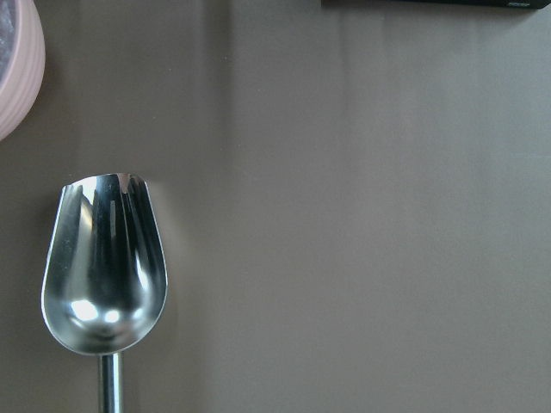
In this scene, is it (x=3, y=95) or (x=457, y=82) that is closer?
(x=3, y=95)

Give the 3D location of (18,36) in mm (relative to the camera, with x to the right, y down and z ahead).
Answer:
(-166, -109, 255)

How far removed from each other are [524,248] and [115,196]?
14.26 inches

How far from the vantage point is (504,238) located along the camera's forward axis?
358 mm

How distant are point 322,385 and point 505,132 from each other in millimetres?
280

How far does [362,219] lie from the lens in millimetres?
354

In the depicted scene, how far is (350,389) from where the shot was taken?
1.139 ft

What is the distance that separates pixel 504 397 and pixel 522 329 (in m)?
0.06

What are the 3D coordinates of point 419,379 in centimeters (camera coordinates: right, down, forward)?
(12.6, 15.4, 35.0)

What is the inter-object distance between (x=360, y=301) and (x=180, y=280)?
15.9cm

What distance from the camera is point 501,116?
1.188ft

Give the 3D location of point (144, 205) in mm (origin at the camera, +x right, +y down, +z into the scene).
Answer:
(-111, 0, 333)

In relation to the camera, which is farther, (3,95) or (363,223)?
(363,223)

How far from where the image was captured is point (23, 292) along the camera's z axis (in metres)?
0.34

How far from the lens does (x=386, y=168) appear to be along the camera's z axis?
14.03 inches

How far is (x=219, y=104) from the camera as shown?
0.35m

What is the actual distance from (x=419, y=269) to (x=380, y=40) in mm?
210

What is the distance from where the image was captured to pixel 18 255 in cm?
34.0

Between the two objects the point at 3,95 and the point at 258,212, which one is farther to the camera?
the point at 258,212

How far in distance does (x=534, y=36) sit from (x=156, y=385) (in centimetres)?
46.2

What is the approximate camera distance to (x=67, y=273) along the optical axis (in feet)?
1.04
